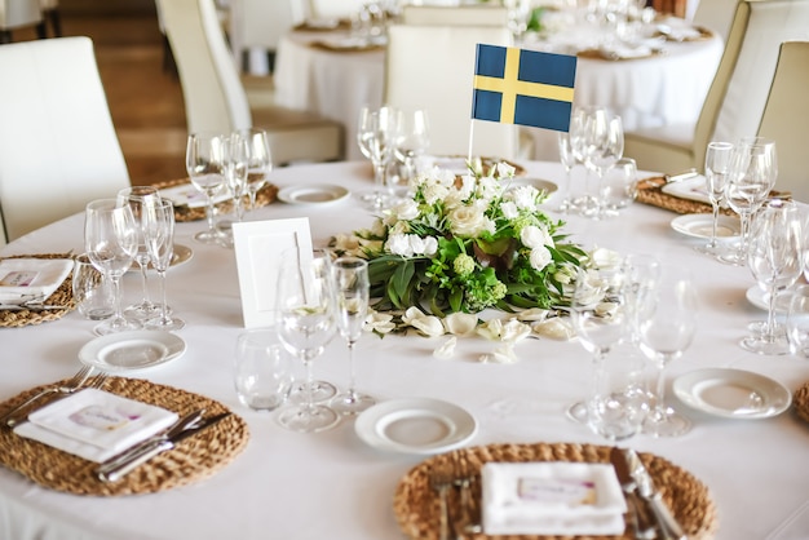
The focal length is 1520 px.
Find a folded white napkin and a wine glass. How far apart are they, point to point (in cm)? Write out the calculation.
Folded white napkin: at (94, 424), depth: about 199.7 cm
Wine glass: at (305, 332), depth: about 203.3 cm
Difference in the image plane: about 30.0 cm
Depth difference = 203.3 - 199.7 = 3.6 cm
Straight-line distance = sqrt(difference in the image plane^2 + depth difference^2) = sqrt(30.0^2 + 3.6^2) = 30.2 cm
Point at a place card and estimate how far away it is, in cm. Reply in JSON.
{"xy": [265, 262], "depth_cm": 235.4}
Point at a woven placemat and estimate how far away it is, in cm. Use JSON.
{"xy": [220, 207], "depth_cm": 296.3}
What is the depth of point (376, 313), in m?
2.354
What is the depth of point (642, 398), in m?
2.102
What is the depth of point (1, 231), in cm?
327.9
